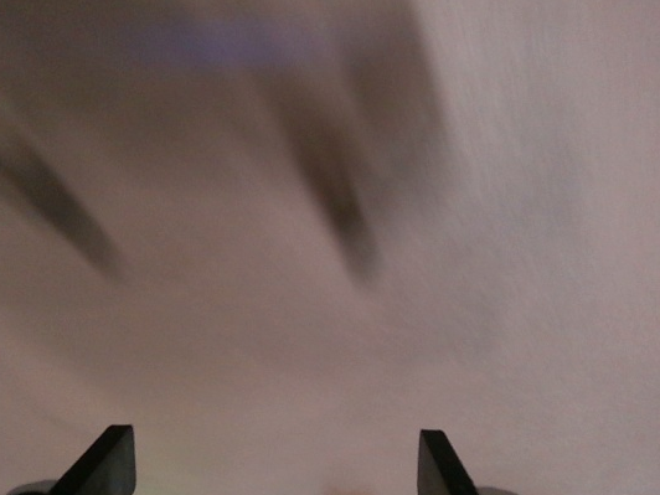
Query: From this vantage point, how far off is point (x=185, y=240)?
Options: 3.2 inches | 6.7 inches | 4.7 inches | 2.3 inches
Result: 6.7 inches
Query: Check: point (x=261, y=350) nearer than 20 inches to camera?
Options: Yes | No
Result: Yes
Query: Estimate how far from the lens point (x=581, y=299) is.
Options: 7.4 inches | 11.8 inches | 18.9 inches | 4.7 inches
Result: 7.4 inches
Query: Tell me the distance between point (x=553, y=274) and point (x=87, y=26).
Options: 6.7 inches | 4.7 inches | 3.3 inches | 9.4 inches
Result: 6.7 inches
